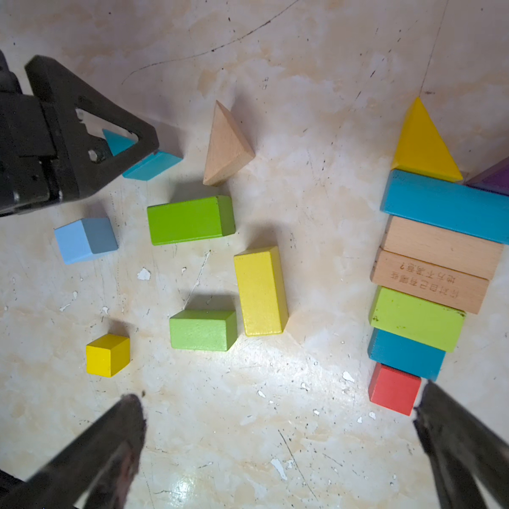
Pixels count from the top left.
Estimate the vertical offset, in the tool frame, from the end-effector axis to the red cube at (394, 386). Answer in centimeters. Move the gripper 9.8 cm down.
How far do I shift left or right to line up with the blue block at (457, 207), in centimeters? Something like 11.9 cm to the right.
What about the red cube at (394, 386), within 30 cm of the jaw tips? Yes
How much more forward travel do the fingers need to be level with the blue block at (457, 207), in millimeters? About 125 mm.
